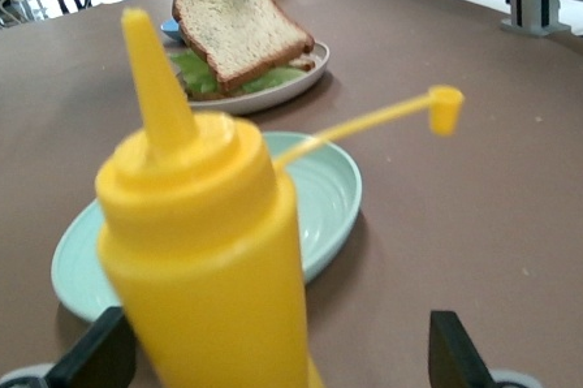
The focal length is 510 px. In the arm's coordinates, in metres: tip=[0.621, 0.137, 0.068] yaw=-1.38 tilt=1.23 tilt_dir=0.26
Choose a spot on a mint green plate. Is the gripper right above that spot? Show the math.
Mint green plate: pixel (336, 199)
Where the gripper would land: below the image
Offset right in the image: about 0.012 m
Offset up in the image: about 0.159 m
Image right, in the arm's axes = (cos(yaw), sin(yaw)) = (cos(-1.38), sin(-1.38)) = (0.190, -0.982)
Image up, in the arm's axes = (-sin(yaw), cos(yaw)) = (0.982, 0.190)
Move = offset right * image right + offset up * image up = 0.012 * (0.190, -0.982) + 0.159 * (0.982, 0.190) = (0.158, 0.018) m
New position = tip + move = (0.621, 0.137) + (0.158, 0.018) = (0.779, 0.155) m
Length of the move = sqrt(0.158^2 + 0.018^2) = 0.159 m
Lined up (within 0.02 m)? 0.159 >= 0.02, so no
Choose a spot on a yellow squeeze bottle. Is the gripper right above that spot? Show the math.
Yellow squeeze bottle: pixel (201, 253)
Where the gripper would land: below the image
Offset right in the image: about -0.002 m
Offset up in the image: about -0.040 m, after correcting for the viewing angle (in raw pixels, the point is above the landing spot)
Image right, in the arm's axes = (cos(yaw), sin(yaw)) = (cos(-1.38), sin(-1.38)) = (0.190, -0.982)
Image up, in the arm's axes = (-sin(yaw), cos(yaw)) = (0.982, 0.190)
Move = offset right * image right + offset up * image up = -0.002 * (0.190, -0.982) + (-0.040) * (0.982, 0.190) = (-0.040, -0.006) m
New position = tip + move = (0.621, 0.137) + (-0.040, -0.006) = (0.581, 0.131) m
Length of the move = sqrt((-0.040)^2 + (-0.006)^2) = 0.040 m
Lined up (within 0.02 m)? 0.040 >= 0.02, so no
